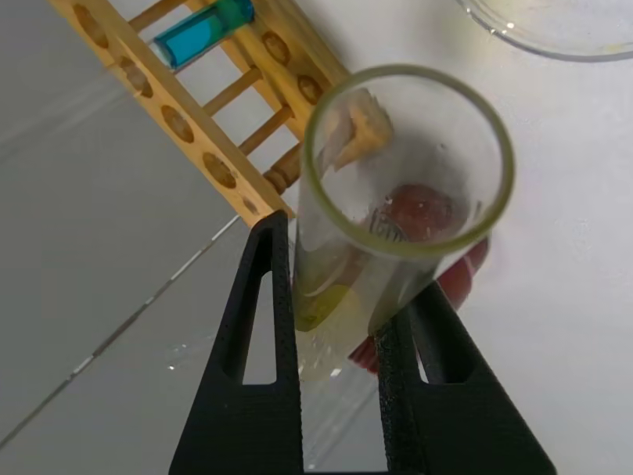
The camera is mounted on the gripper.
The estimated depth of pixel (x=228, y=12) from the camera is 25.6 cm.
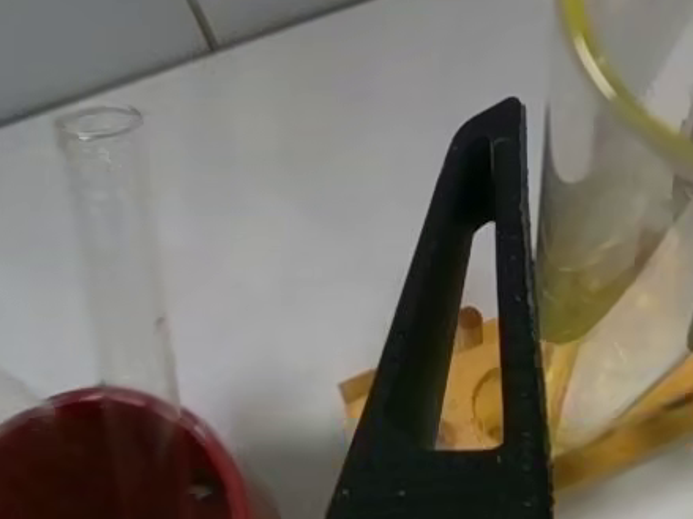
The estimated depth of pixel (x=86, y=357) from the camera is 39.4 cm.
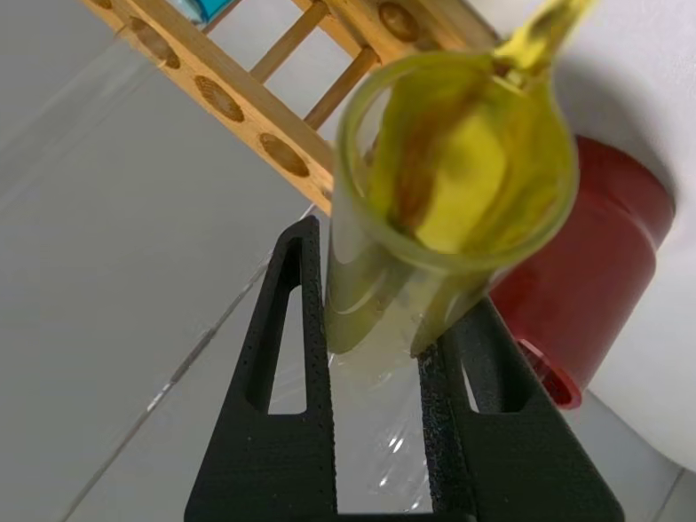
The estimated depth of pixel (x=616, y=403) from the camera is 48.9 cm.
